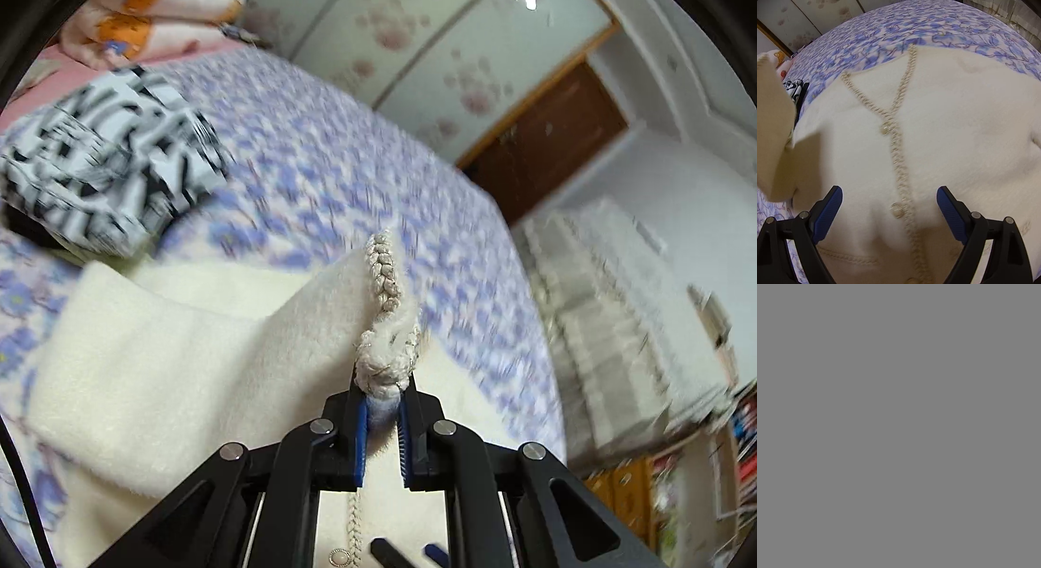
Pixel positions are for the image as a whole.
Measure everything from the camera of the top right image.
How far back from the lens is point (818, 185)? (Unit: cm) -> 22.6 cm
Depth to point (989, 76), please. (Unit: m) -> 0.202 m
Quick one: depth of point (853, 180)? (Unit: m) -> 0.211 m
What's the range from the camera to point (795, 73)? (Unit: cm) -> 60.9 cm
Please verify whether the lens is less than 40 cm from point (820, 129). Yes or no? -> yes
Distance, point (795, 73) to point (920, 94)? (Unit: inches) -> 35.6 in
